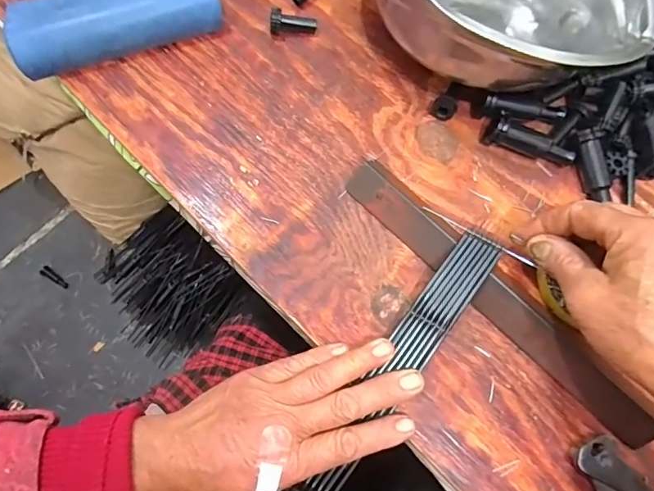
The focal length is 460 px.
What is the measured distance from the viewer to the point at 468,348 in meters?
0.33

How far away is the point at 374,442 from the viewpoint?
29.1 centimetres

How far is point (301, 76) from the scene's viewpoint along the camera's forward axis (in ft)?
1.25

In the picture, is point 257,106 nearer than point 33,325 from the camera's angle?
Yes

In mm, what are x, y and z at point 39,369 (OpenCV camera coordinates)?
(-656, 282, 983)

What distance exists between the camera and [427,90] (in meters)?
0.39

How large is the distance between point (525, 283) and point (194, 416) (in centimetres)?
25.4

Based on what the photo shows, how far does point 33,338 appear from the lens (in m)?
1.00

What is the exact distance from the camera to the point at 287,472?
0.903 ft

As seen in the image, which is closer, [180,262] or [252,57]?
[252,57]

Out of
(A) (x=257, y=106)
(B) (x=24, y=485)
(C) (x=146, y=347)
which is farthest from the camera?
(C) (x=146, y=347)

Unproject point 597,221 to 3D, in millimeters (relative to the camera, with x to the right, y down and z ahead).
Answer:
(158, -13, 283)

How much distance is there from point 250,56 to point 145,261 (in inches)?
26.95

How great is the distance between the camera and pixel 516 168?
1.228 ft

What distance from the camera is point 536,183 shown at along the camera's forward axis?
1.219 feet

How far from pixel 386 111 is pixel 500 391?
0.750 ft

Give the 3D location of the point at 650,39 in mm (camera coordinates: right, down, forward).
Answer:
(216, -137, 333)

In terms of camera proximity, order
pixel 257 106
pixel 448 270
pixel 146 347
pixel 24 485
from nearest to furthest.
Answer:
1. pixel 24 485
2. pixel 448 270
3. pixel 257 106
4. pixel 146 347

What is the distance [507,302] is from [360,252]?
10.8 centimetres

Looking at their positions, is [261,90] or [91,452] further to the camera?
[261,90]

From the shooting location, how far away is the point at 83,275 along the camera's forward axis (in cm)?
104.2

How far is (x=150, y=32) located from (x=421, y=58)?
214 mm

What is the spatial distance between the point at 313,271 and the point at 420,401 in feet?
0.38
